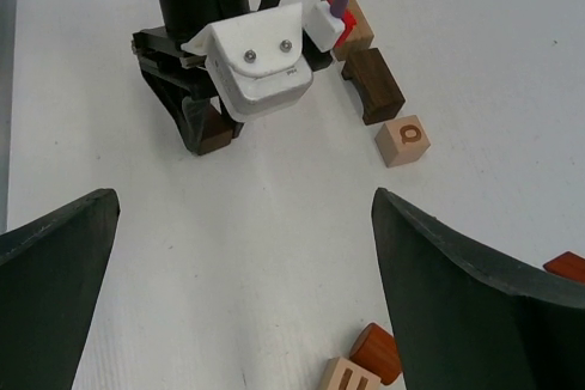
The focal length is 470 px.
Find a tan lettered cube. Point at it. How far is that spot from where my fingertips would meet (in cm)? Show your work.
Where the fingertips would meet: pixel (243, 202), depth ≈ 14.9 cm
Tan lettered cube: pixel (403, 142), depth ≈ 37.8 cm
Forward = object depth − fingertip depth = 37.8 − 14.9 = 22.9 cm
Right of the fingertips ≈ 11.9 cm
Down from the fingertips ≈ -2.3 cm
Total distance = √(forward² + right² + down²) = √(22.9² + 11.9² + (-2.3)²) = 25.9 cm
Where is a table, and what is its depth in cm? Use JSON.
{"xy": [227, 239], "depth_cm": 35.8}
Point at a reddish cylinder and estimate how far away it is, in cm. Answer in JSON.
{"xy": [373, 352], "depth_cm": 30.4}
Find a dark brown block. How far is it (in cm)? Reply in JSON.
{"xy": [371, 85], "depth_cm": 40.1}
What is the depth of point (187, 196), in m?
0.37
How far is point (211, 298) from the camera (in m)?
0.34
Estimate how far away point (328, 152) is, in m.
0.40
